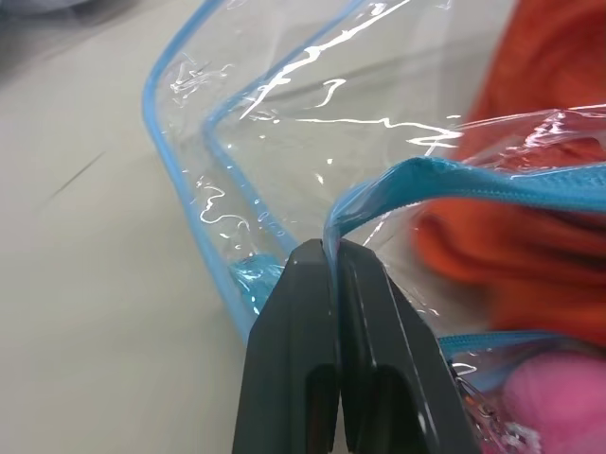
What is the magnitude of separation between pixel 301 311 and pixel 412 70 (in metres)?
0.185

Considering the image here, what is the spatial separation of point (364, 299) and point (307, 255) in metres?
0.016

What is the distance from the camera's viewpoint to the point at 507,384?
0.093m

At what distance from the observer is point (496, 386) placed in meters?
0.094

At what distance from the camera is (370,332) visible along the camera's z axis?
2.44 inches

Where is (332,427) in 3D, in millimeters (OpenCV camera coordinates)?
(5, 33, 61)

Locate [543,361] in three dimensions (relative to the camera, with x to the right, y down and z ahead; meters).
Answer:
(0.060, 0.034, 0.093)

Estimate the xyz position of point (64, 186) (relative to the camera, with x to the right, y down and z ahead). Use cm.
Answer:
(-13.5, -2.4, 21.0)

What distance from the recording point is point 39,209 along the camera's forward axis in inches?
8.00

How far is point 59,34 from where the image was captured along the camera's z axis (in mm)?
250

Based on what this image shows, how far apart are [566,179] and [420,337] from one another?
1.88 inches

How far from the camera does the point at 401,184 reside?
8.0 centimetres

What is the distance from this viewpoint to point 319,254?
7.8 centimetres

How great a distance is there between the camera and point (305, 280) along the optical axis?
70 mm

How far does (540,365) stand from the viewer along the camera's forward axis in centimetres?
9.3
